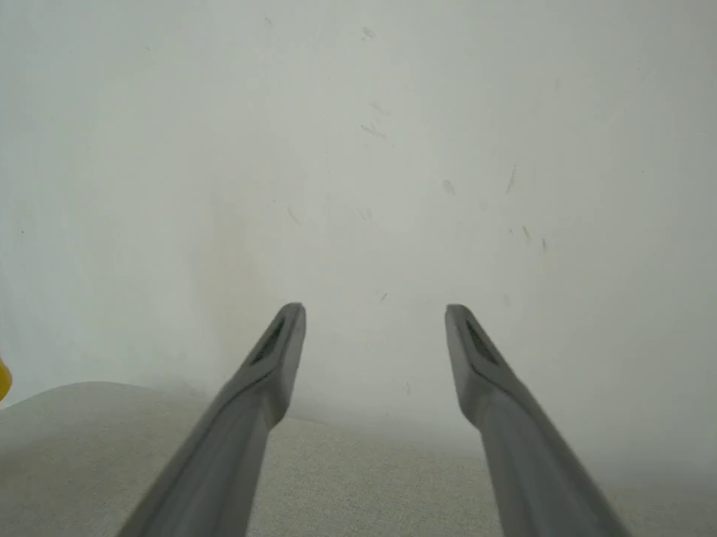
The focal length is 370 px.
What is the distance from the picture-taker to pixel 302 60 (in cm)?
41.3

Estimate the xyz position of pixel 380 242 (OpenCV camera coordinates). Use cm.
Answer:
(2.5, -3.1, 43.6)

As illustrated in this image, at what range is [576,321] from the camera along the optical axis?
1.202 ft

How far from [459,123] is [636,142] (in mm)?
155

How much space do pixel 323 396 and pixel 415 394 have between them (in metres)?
0.146

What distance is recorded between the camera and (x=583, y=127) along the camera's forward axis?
1.038 feet

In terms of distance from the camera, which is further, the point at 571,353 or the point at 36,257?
the point at 36,257

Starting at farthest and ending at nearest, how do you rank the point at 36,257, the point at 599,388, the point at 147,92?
1. the point at 36,257
2. the point at 147,92
3. the point at 599,388

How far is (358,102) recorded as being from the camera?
1.310 ft

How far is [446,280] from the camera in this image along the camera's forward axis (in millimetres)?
414

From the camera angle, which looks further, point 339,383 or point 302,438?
point 339,383

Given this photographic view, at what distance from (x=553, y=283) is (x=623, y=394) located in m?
0.139

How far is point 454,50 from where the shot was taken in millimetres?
344

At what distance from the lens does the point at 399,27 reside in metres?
0.360

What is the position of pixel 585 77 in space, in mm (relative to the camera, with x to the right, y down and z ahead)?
(196, -165, 306)

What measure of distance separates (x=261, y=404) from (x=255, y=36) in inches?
18.44

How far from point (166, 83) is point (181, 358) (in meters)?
0.442

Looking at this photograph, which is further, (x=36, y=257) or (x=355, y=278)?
(x=36, y=257)

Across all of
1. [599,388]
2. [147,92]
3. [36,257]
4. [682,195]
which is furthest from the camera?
[36,257]

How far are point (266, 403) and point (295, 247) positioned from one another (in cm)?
41.5

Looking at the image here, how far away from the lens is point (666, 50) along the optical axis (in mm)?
276

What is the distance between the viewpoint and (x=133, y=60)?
51.4cm

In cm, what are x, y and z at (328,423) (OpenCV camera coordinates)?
(-4.5, 23.2, 55.8)
